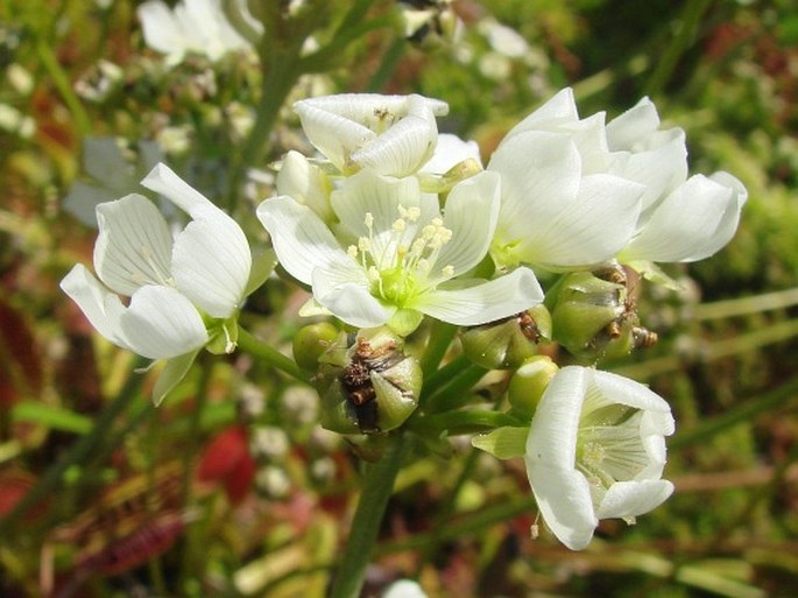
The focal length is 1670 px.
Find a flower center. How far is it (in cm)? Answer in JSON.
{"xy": [401, 254], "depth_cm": 11.9}
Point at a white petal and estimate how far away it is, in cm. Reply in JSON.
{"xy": [205, 247], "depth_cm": 10.9}
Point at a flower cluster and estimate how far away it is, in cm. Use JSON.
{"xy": [453, 271], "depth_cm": 11.8}
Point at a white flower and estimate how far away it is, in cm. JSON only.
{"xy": [400, 252], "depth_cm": 11.9}
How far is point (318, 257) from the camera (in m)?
0.117
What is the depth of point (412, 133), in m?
0.113
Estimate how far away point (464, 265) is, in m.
0.118
